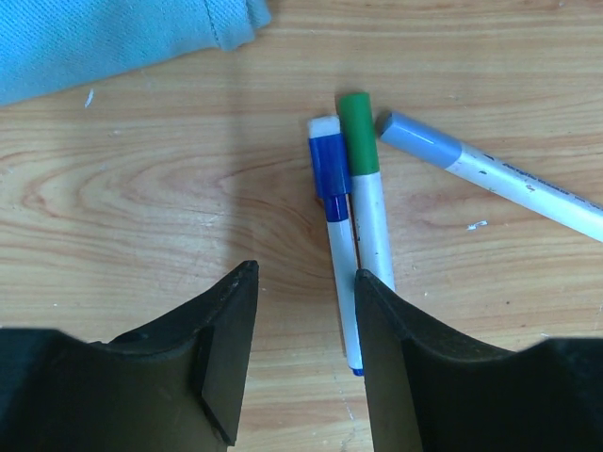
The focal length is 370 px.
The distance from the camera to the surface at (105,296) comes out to 0.155 m.
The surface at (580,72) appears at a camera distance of 0.149 m.
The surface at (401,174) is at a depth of 0.153 m.
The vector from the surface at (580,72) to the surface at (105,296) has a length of 0.218 m.
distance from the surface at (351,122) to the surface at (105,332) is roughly 0.136 m
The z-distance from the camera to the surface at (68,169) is 0.144 m.
